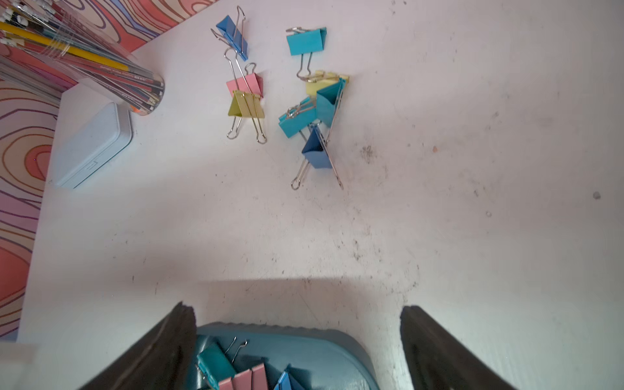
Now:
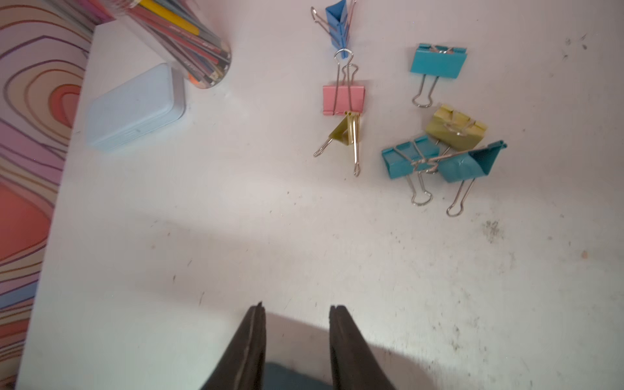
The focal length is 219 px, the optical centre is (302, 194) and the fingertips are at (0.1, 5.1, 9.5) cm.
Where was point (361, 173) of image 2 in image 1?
[268, 141]
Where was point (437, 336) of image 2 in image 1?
[342, 253]
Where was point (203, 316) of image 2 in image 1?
[159, 302]
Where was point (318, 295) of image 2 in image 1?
[248, 252]
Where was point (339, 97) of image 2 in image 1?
[240, 87]
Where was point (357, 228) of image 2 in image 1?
[270, 186]
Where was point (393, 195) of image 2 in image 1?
[293, 150]
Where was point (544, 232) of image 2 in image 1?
[404, 142]
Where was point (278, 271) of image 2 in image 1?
[214, 242]
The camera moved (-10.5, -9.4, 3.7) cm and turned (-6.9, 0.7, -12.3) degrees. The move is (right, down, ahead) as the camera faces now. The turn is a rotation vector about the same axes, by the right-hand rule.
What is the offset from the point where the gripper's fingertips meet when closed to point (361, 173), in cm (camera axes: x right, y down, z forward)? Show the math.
Same point in image 1: (268, 141)
Lens distortion: small
Corrected for the turn = (268, 141) rotated by (6.9, -0.7, 12.3) degrees = (279, 105)
Parallax in x = 279 - 361 = -82 px
Pixels from centre = 279 - 302 = -23 px
Depth = (focal length * move right - pixels from centre * move ahead) / parallax = (219 * (-10.5) - (-23) * 3.7) / (-82) = (-2299.5 - (-85.1)) / (-82) = -2214.4 / (-82) = 27.0 cm
Right of the camera: about 7.4 cm
Down from the camera: about -2.5 cm
Offset = (right, down, depth) - fingertips = (7.4, -2.5, 27.0) - (0.1, 5.1, 9.5) = (7.3, -7.6, 17.5) cm
Would the fingertips close on that exact spot? no
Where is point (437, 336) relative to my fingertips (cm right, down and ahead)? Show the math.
Same point in image 1: (342, 253)
Lens distortion: small
Corrected for the turn = (342, 253) rotated by (6.9, -0.7, 12.3) degrees = (328, 232)
Parallax in x = 328 - 437 = -109 px
Pixels from centre = 328 - 302 = 26 px
Depth = (focal length * move right - pixels from centre * move ahead) / parallax = (219 * (-10.5) - 26 * 3.7) / (-109) = (-2299.5 - 96.2) / (-109) = -2395.7 / (-109) = 22.0 cm
Right of the camera: about 13.7 cm
Down from the camera: about 13.3 cm
Offset = (right, down, depth) - fingertips = (13.7, 13.3, 22.0) - (0.1, 5.1, 9.5) = (13.6, 8.2, 12.5) cm
Would the fingertips close on that exact spot? no
